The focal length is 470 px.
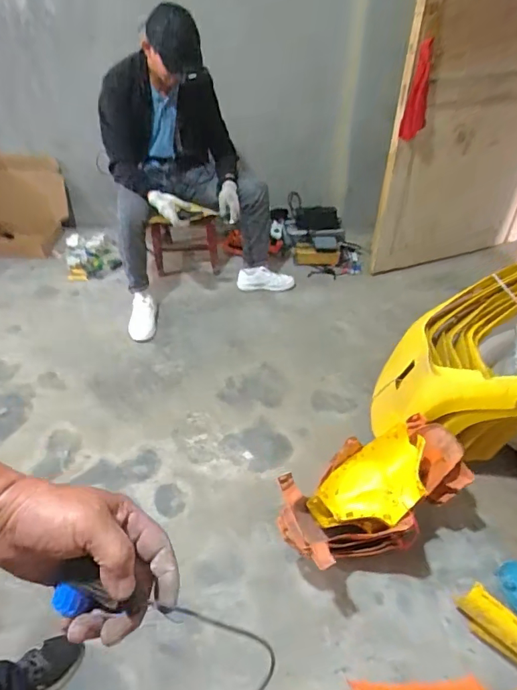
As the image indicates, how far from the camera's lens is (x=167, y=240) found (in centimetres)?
214.1

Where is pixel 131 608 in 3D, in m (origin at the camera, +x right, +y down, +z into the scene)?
(-0.088, 0.183, 0.324)

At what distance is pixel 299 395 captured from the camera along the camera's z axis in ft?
5.407

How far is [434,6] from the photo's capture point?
143.3 centimetres

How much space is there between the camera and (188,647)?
1.070m

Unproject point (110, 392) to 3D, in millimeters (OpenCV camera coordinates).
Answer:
(-525, 170, 1658)

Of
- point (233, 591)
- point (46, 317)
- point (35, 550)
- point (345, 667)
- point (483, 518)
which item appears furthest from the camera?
point (46, 317)

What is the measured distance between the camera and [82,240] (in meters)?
2.283

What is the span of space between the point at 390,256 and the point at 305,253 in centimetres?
38.6

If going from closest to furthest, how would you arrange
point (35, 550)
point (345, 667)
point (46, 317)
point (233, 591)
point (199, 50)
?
point (35, 550), point (345, 667), point (233, 591), point (199, 50), point (46, 317)

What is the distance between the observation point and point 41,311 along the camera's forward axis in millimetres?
1965

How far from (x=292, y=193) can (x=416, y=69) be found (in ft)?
2.553

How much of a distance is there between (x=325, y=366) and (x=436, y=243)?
90.2 centimetres

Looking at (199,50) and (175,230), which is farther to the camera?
(175,230)

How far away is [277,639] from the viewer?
1.077 m

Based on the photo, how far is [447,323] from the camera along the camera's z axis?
137.0 centimetres

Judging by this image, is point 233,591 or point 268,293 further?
point 268,293

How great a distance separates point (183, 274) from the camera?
2.189m

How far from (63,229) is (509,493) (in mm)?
2178

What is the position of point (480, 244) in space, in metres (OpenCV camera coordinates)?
(1.055, -0.479, 2.215)

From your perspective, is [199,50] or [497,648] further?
[199,50]

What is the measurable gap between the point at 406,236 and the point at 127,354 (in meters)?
1.318

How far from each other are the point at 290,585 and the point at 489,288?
975mm
